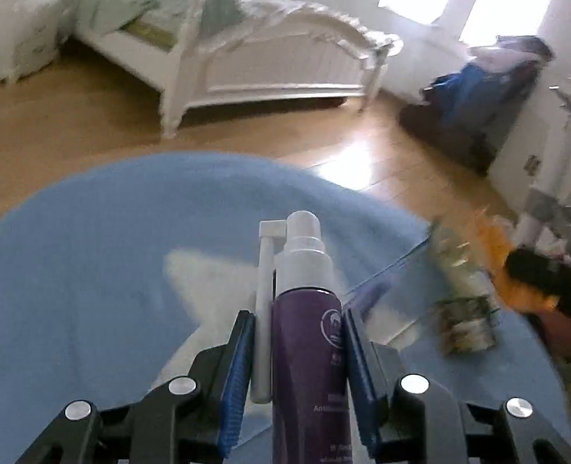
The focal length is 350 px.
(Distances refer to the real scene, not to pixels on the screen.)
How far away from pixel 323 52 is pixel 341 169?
79.7cm

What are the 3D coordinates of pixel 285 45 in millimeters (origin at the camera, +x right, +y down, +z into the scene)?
(-6, -995, 1683)

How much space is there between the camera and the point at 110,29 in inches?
64.98

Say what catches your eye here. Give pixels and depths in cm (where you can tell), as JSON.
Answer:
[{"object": "white bed", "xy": [250, 48], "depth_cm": 151.8}, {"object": "round blue-clothed table", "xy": [40, 309], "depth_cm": 18.9}, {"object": "nightstand", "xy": [17, 36]}, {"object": "dark wrapper", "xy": [466, 329], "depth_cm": 28.0}, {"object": "purple spray bottle", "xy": [311, 383], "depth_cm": 9.2}]

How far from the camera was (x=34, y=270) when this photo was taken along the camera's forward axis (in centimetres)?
20.6

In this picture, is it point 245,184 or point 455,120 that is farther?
point 455,120

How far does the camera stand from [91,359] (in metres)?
0.183

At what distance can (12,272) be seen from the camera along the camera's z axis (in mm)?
197

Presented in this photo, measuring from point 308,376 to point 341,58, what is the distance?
2.401 meters

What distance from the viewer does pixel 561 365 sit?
2.010 ft

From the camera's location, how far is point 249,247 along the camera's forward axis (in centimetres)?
30.2

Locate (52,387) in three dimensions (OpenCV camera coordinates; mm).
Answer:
(-139, 91, 158)

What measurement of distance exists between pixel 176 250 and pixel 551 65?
3.351 metres

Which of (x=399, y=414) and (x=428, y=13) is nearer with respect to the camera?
(x=399, y=414)

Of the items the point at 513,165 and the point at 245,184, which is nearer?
the point at 245,184

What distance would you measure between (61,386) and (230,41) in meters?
1.539

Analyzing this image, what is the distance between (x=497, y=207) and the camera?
217.5cm

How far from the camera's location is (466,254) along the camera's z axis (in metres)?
0.346
